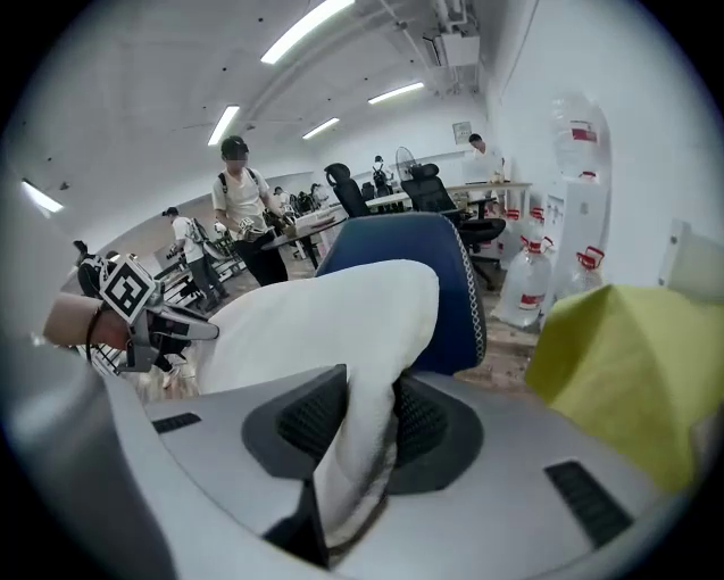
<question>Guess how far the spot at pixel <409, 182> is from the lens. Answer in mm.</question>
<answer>It's 1476 millimetres away.</answer>
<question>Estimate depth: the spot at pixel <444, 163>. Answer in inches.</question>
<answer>About 161.3 inches from the camera.</answer>
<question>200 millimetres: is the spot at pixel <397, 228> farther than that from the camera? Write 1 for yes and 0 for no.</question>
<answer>1</answer>
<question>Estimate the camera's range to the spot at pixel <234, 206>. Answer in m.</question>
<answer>It's 1.168 metres away.</answer>
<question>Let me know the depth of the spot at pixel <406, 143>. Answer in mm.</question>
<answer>Close to 4170 millimetres.</answer>
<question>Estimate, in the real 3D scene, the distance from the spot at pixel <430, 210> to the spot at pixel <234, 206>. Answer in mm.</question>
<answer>I'd say 1719 millimetres.</answer>
